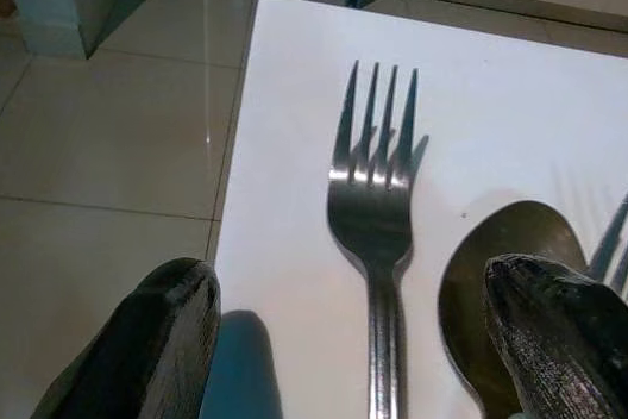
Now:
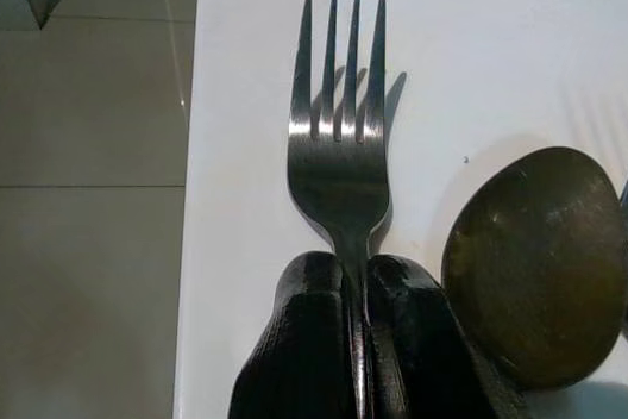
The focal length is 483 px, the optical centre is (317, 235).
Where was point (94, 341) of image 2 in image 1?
hidden
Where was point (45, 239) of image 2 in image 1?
[64, 255]
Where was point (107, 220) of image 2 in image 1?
[126, 243]
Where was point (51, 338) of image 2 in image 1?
[56, 351]
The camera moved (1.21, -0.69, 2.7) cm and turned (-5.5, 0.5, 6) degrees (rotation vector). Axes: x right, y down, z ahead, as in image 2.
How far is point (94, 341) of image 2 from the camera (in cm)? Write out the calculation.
Same point in image 1: hidden, so can't triangulate
Depth ≈ 79.3 cm
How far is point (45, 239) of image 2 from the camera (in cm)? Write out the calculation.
Same point in image 1: (64, 255)
Lens distortion: small
Without the rotation = (64, 255) rotated by (5.5, -0.5, -6) degrees = (60, 235)
Disparity in x = 60 − 45 = 15 px
Pixels from centre = 60 − 317 = -257 px
Depth = (focal length × move right − pixels from centre × move ahead) / disparity = (483 × 1.21 − (-257) × 2.7) / 15 = (584.43 − (-693.9)) / 15 = 1278.33 / 15 = 85.2 cm
